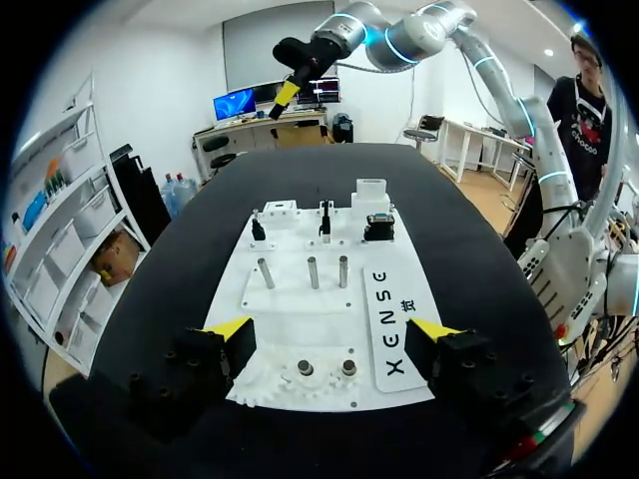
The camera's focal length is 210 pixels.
Prompt: camera to the surface at (243, 193) distance pls
Response: I'd say 0.448 m.

Prompt: What's the distance to the surface at (356, 80) from the camera position?
Response: About 2.316 m.

Prompt: How far does the camera sit from the surface at (315, 408)?
Response: About 0.128 m from the camera.

Prompt: delta depth the surface at (481, 127) vs the surface at (470, 237)?
Response: By about 1.757 m.

Prompt: Find the depth of the surface at (315, 127).
Response: It's roughly 1.516 m from the lens.

